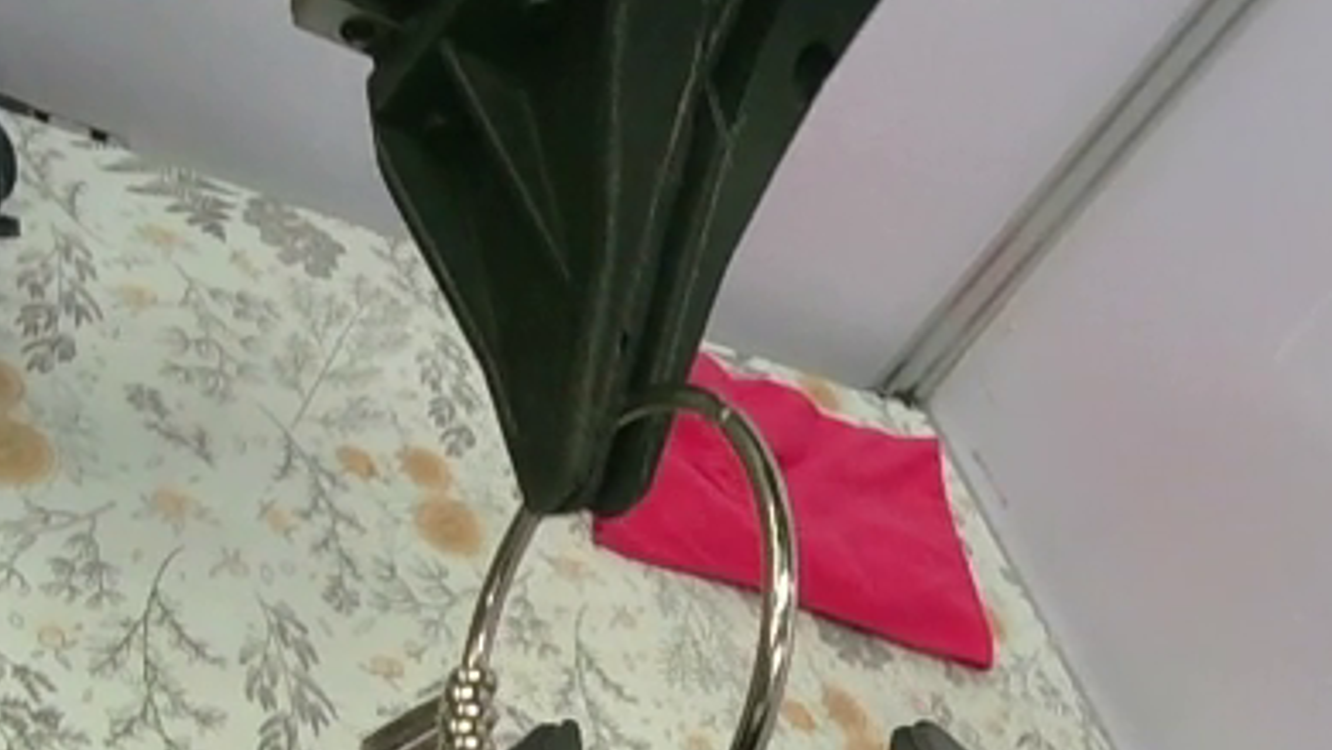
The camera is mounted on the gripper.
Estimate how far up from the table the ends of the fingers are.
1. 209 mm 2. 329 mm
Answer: 2
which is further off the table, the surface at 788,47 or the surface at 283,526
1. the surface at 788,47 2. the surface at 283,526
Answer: 1
